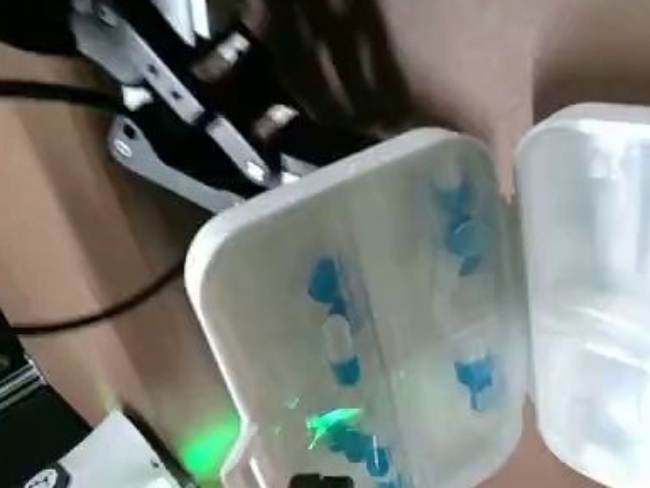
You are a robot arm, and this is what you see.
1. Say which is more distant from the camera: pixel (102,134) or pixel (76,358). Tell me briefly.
Pixel (76,358), by depth.
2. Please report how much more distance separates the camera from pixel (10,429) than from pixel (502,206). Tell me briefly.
Roughly 110.5 centimeters farther from the camera.
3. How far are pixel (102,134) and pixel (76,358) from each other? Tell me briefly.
Roughly 55.4 centimeters.
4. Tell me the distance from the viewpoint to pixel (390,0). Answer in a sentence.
Its depth is about 18.1 centimeters.
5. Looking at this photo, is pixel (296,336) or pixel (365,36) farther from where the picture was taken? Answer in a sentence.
It would be pixel (365,36).
